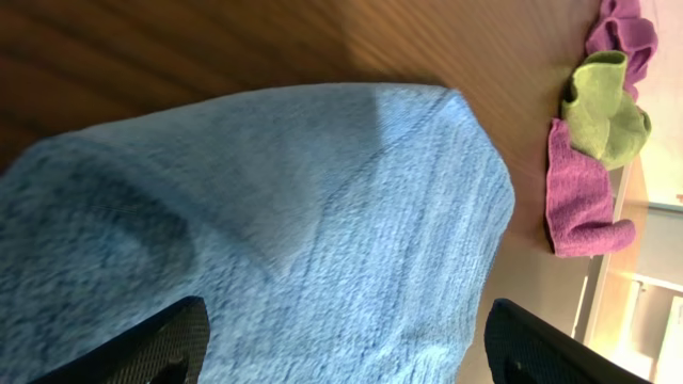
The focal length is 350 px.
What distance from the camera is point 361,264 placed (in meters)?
0.172

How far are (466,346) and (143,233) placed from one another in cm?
26.3

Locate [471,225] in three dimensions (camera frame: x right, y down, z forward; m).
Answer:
(0.093, 0.024, 0.254)

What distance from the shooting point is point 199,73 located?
0.104 m

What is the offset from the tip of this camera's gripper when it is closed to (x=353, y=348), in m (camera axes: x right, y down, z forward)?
(0.006, 0.047, 0.085)

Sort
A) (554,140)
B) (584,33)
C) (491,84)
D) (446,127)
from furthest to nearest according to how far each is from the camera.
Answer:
(584,33), (554,140), (491,84), (446,127)

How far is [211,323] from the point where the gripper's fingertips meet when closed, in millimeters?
53

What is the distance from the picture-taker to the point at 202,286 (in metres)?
0.116

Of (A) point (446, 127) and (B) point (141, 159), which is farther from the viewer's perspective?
(A) point (446, 127)

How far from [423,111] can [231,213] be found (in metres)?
0.120

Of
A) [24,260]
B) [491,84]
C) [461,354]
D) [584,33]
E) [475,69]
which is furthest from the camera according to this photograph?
[584,33]

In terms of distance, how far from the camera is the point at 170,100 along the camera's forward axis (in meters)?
0.099

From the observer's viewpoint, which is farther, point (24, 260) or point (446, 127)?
point (446, 127)

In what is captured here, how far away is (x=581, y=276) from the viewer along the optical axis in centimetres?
73.3

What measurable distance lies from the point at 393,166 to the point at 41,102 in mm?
137

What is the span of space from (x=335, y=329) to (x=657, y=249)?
9.018 feet

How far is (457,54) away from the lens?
0.210 metres

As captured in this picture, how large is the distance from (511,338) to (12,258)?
0.119 m

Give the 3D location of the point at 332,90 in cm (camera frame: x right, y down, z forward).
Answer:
(-0.5, -4.1, 14.0)

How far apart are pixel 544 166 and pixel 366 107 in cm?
31.8

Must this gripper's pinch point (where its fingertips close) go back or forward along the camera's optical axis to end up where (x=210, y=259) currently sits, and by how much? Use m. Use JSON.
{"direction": "forward", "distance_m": 0.021}

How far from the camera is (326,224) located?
0.151 metres

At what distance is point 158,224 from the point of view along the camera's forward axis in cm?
10.2

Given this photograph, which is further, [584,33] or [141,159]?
[584,33]

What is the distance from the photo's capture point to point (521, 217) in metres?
0.356

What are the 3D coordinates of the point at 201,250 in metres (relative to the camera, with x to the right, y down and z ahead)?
(-0.047, 0.019, 0.114)

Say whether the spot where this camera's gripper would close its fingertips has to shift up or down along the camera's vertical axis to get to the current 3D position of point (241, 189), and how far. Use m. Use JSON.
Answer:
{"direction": "up", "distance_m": 0.035}
